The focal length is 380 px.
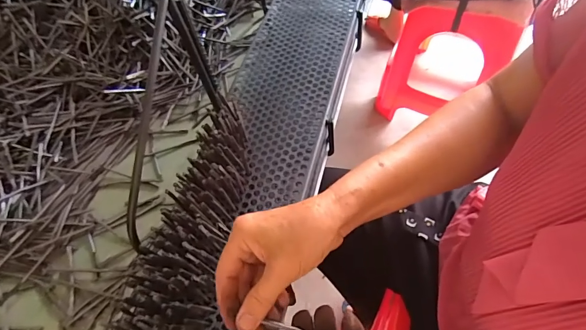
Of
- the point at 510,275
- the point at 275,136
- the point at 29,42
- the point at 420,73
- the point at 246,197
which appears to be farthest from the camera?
the point at 420,73

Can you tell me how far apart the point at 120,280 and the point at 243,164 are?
0.668 ft

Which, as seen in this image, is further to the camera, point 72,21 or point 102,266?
point 72,21

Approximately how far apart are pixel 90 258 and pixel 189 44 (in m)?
0.29

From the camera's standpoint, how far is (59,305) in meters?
0.46

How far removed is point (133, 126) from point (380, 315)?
472mm

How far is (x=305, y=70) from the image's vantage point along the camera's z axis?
0.52 meters

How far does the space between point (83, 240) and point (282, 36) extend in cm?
39.1

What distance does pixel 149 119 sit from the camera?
0.60 meters

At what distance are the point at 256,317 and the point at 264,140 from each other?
225 mm

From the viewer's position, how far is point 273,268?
291 millimetres

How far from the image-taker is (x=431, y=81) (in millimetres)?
1454

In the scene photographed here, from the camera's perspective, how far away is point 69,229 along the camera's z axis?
1.661 feet

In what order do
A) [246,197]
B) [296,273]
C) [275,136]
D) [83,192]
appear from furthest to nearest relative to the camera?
1. [83,192]
2. [275,136]
3. [246,197]
4. [296,273]

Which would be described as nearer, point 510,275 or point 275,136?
point 510,275

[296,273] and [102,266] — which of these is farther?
[102,266]

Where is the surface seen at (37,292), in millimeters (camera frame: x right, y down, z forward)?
(-303, 153, 469)

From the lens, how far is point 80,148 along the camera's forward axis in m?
0.58

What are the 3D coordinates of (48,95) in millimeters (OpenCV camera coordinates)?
(-378, -107, 615)

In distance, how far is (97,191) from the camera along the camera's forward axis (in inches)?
21.28

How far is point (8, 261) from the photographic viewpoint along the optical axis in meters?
0.49

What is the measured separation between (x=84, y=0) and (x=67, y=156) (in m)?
0.27

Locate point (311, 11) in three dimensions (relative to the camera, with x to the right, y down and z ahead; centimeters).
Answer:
(3.0, -24.0, 59.4)
